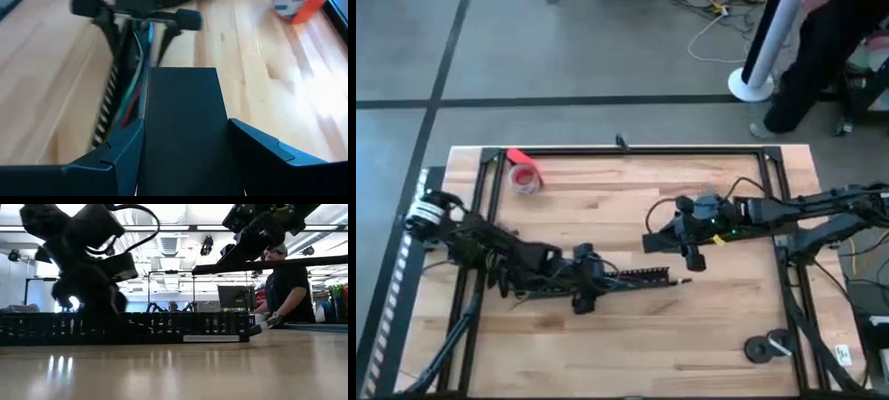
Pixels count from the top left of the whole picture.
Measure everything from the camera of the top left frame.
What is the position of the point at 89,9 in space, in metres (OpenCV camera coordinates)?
(-0.110, -0.116, 0.236)

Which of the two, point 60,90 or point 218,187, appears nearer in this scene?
point 218,187

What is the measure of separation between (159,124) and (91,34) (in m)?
0.33

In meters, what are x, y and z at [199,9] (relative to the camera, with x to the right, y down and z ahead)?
(0.058, -0.201, 0.412)

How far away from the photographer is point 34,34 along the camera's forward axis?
0.34 metres

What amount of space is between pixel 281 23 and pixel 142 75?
1.102 feet

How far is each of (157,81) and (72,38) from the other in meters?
0.31

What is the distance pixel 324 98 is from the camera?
298mm

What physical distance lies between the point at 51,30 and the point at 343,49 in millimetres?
585

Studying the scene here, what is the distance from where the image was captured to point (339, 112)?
285 mm

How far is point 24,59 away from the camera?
1.023 feet

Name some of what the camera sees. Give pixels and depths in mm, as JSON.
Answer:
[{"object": "wide flat black strip", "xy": [183, 110], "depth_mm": 105}]

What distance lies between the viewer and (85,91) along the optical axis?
28.5 cm

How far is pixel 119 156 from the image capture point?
64 mm

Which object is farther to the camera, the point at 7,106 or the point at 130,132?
the point at 7,106

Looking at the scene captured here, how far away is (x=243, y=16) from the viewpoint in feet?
1.33

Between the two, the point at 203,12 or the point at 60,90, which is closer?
the point at 60,90

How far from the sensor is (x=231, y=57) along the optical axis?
339 millimetres
